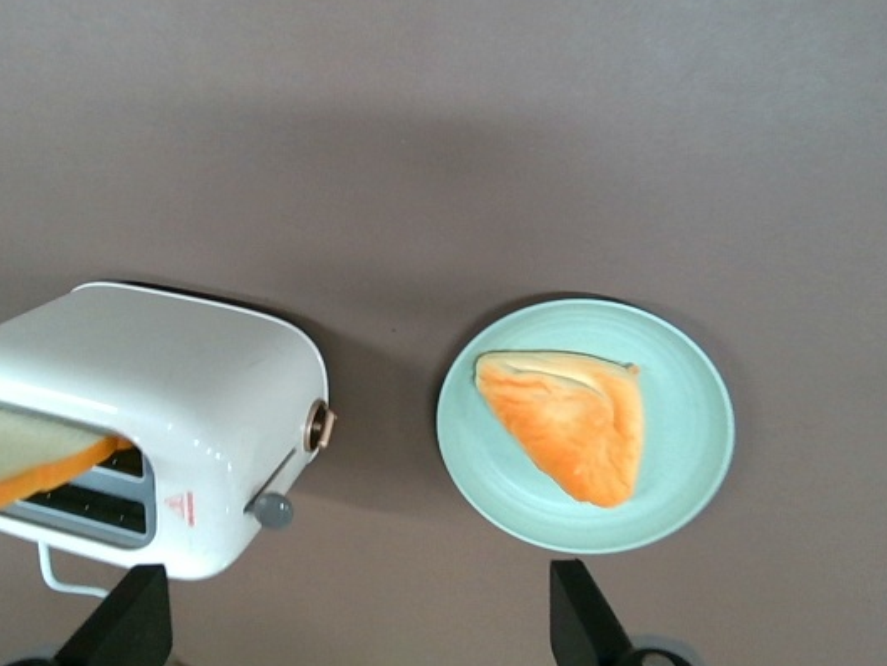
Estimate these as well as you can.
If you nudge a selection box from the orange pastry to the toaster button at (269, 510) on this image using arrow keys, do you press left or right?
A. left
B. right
A. left
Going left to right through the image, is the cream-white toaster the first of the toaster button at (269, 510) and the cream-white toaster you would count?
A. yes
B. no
A. yes
